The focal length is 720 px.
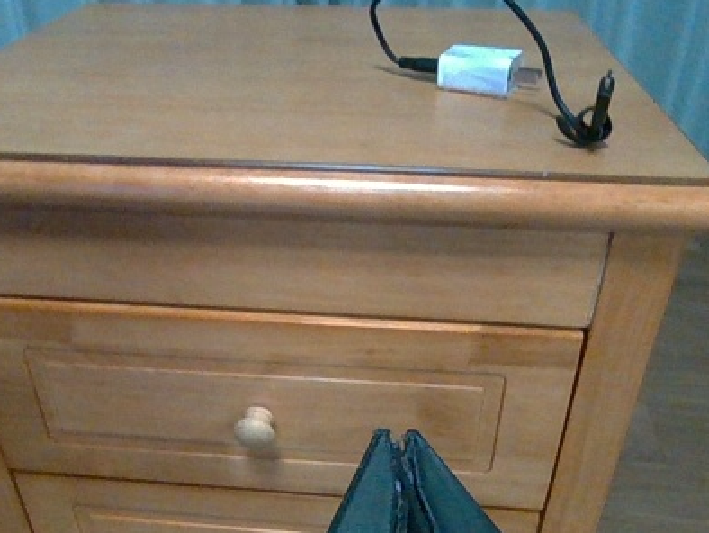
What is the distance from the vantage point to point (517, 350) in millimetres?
406

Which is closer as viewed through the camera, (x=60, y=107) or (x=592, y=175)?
(x=592, y=175)

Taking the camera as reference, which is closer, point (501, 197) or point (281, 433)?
point (501, 197)

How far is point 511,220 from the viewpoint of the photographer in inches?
13.98

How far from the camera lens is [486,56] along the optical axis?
1.466ft

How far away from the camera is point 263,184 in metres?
0.355

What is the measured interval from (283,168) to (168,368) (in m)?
0.155

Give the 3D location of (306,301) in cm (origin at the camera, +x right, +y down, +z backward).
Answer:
(-2.7, 2.0, -40.3)

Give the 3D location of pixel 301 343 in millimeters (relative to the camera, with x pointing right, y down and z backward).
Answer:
(-31, 45, -415)

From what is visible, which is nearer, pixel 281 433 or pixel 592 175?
pixel 592 175

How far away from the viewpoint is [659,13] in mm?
1254

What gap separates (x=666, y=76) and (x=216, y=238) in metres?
1.162

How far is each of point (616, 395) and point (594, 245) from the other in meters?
0.103

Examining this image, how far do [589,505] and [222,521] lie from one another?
0.253 meters

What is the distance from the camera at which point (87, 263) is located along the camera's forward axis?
40.0cm

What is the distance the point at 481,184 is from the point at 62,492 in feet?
1.221

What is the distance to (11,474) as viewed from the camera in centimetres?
49.9

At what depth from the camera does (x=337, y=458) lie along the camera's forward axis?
0.461 meters

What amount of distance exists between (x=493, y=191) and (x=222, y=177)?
0.133 metres

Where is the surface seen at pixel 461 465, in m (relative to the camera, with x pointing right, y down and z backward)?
(0.068, 0.127, -0.458)

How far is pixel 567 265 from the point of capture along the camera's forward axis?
37.8 cm
